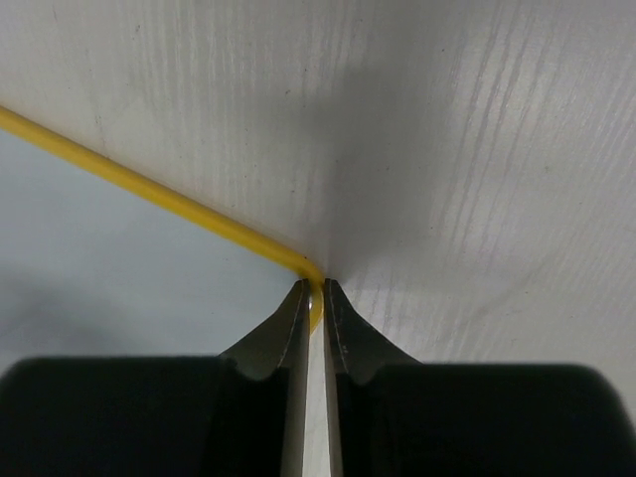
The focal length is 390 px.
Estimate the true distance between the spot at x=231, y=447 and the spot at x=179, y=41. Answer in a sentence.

A string stretched from the spot at x=231, y=447 to the spot at x=179, y=41 would measure 118 millimetres.

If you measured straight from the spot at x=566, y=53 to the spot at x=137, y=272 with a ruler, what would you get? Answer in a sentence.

The 3D distance between the spot at x=566, y=53 and the spot at x=137, y=272 comes to 171 millimetres.

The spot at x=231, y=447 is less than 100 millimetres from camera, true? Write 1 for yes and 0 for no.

1

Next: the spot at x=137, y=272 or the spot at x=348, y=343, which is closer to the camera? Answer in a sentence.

Measured from the camera, the closer of the spot at x=137, y=272 and the spot at x=348, y=343 is the spot at x=348, y=343.

